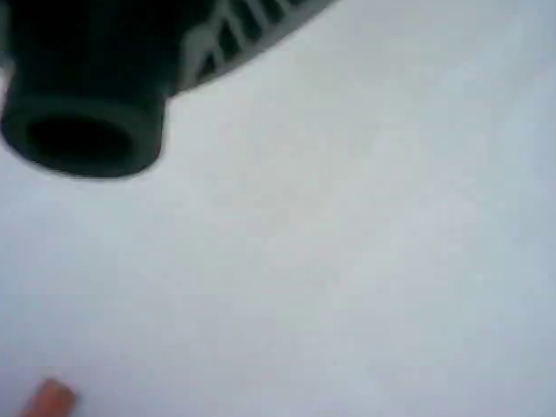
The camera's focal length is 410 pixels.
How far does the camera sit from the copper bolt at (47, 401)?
Estimated at 9.8 in.
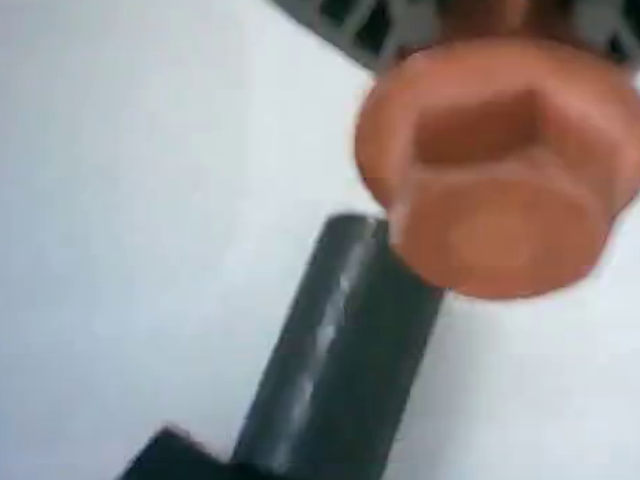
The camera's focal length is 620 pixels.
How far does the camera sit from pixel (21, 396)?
Estimated at 8.6 in.
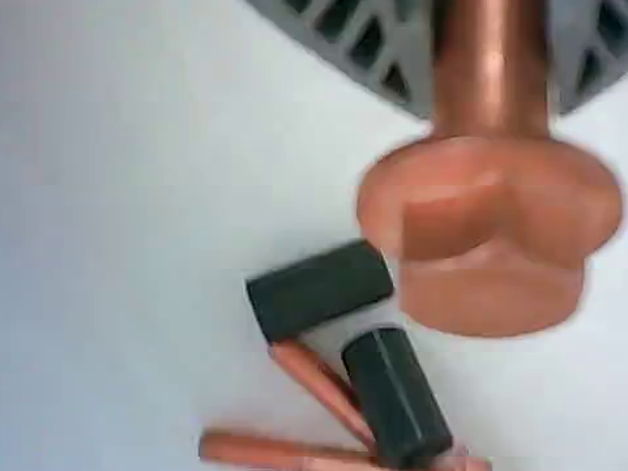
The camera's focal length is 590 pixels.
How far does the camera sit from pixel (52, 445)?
Estimated at 12.5 in.
